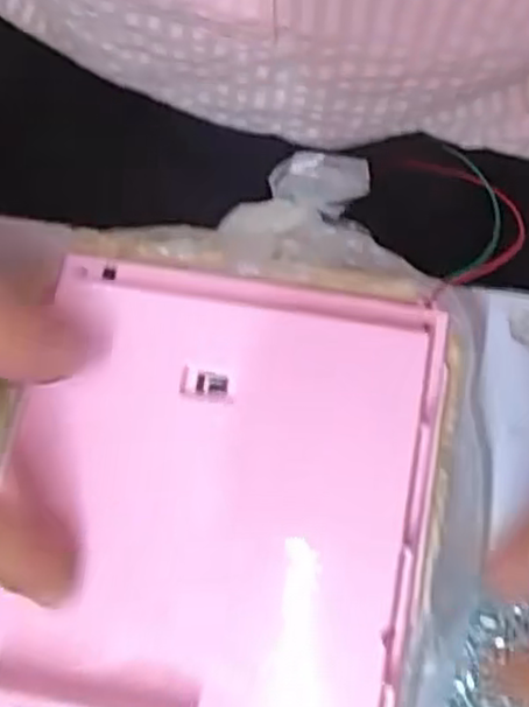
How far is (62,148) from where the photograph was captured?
1.354 ft

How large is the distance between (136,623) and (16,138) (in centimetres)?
23.8

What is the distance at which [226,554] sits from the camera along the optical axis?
261 mm

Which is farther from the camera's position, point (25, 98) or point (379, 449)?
point (25, 98)

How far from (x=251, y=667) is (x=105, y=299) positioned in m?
0.12

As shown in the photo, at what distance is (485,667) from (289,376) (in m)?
0.11

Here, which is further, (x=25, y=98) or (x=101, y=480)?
(x=25, y=98)

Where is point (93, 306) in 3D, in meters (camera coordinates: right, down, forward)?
(-0.054, -0.018, 0.283)

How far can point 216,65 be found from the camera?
0.28 m

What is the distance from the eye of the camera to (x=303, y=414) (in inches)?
10.41

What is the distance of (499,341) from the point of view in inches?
12.16

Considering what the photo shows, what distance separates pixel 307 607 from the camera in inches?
10.05

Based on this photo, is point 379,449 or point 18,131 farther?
point 18,131

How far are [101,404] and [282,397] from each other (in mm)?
54

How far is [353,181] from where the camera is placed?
293mm

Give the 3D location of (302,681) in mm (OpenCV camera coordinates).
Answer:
(12, 86, 252)

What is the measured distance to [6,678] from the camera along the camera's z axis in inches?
10.06

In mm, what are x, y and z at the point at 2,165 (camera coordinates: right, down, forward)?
(-121, -90, 399)

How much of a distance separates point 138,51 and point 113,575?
0.17m

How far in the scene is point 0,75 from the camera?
39.0cm

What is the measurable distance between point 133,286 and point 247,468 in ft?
0.23
